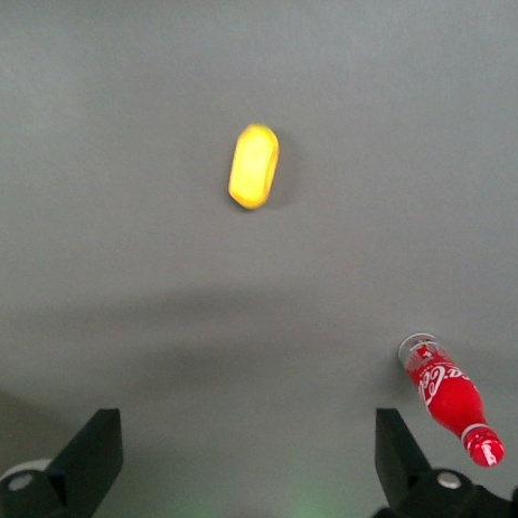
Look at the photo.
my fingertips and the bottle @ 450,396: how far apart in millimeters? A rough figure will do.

299 mm

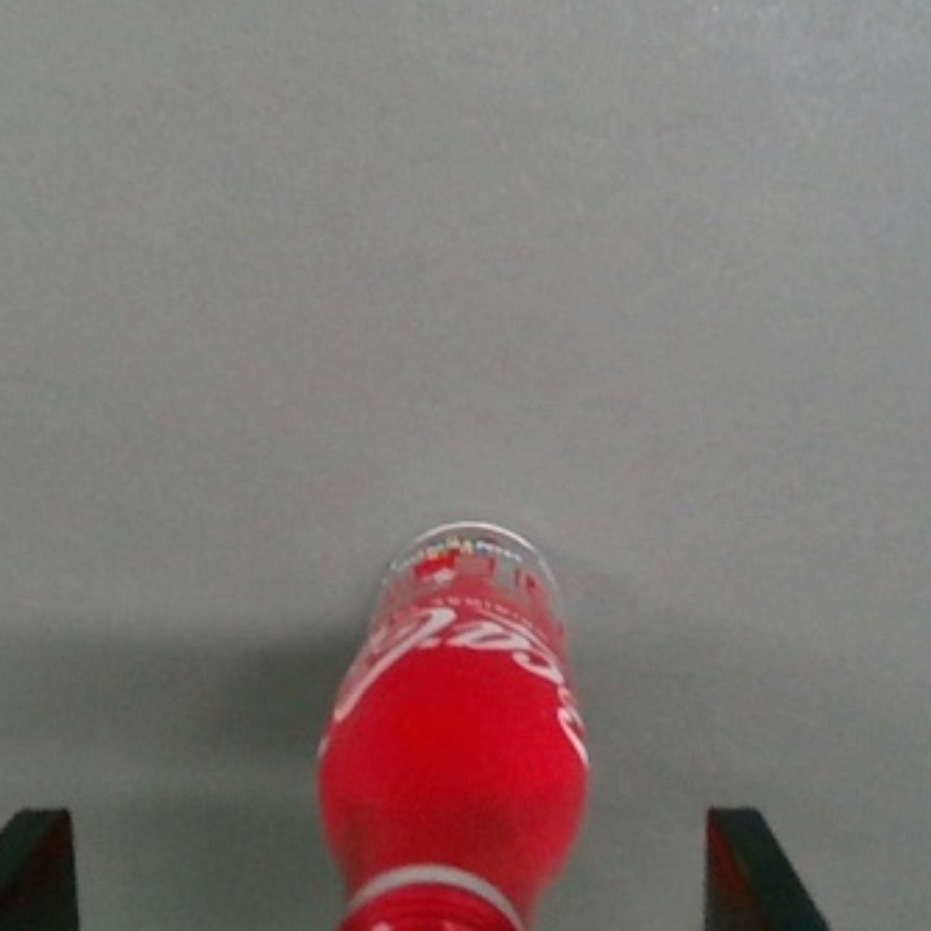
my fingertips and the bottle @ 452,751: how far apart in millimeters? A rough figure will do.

19 mm

